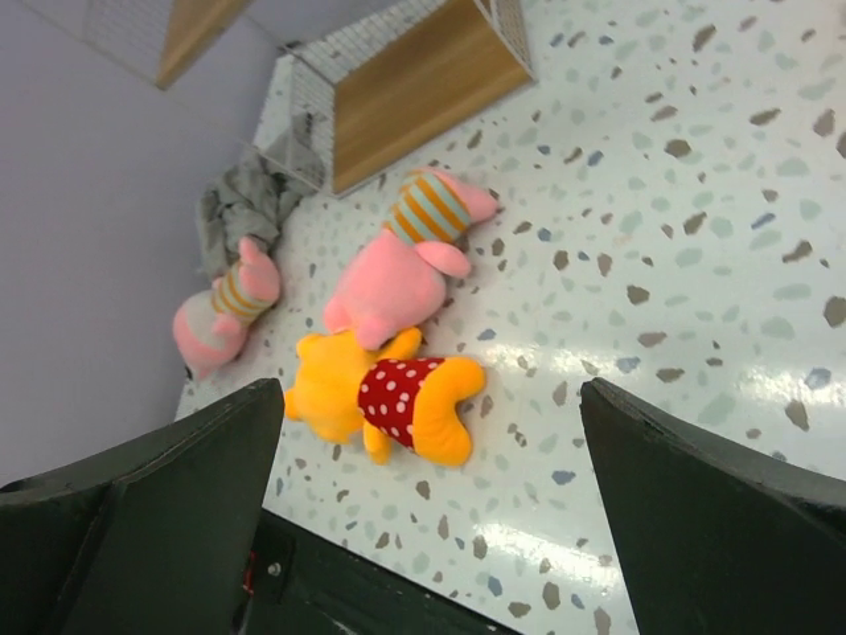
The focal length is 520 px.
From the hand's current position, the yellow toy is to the left.
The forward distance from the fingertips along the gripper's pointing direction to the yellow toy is 178 millimetres.
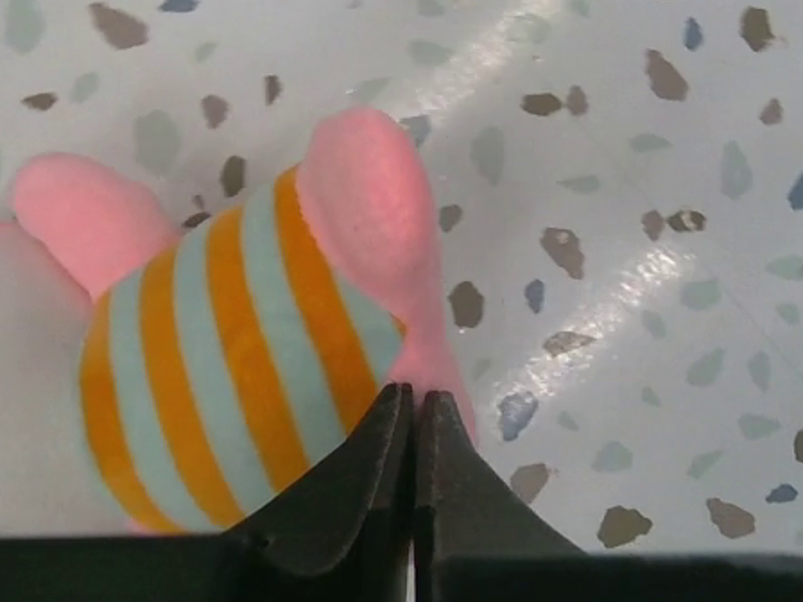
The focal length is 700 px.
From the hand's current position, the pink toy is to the left.
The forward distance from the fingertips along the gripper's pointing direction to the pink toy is 16 millimetres.
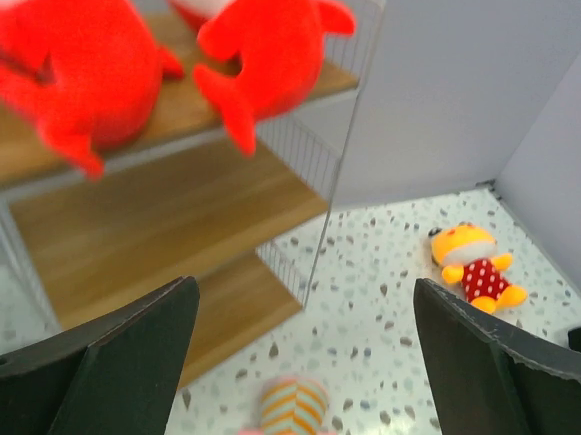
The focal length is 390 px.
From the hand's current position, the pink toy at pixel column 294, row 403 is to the left.
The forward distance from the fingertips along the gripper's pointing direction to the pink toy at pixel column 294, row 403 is 71 millimetres.
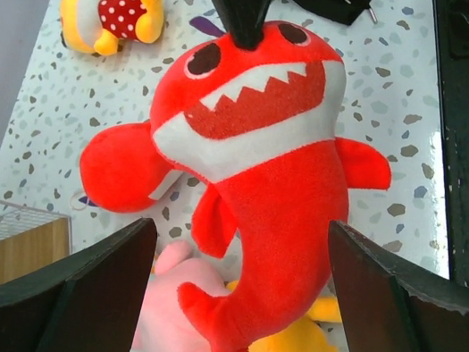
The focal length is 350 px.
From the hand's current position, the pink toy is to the left.
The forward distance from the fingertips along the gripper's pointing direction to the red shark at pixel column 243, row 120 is 64 millimetres.
